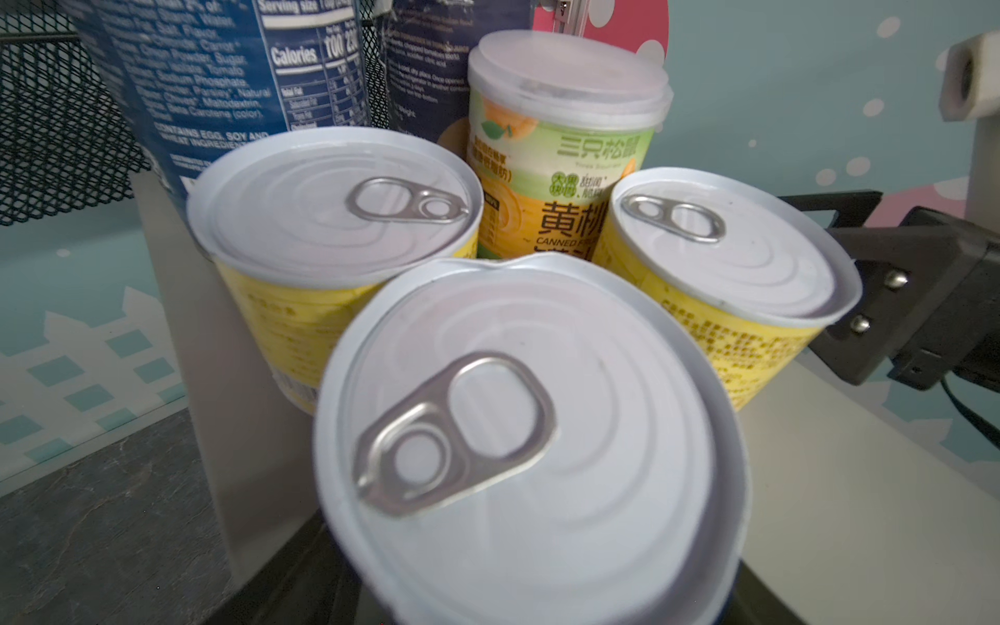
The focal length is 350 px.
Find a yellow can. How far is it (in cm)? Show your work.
Location: (734, 261)
Edge pixels: (638, 172), (806, 345)
Span in pixels = √((806 - 638)² + (345 - 172)²) = 241 px
True span ≈ 7.3 cm
Distance from the camera = focal length × true span / span in pixels = 350 × 7.3 / 241 = 10.6 cm
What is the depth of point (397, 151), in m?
0.119
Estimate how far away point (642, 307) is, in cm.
8.2
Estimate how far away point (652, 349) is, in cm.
7.4
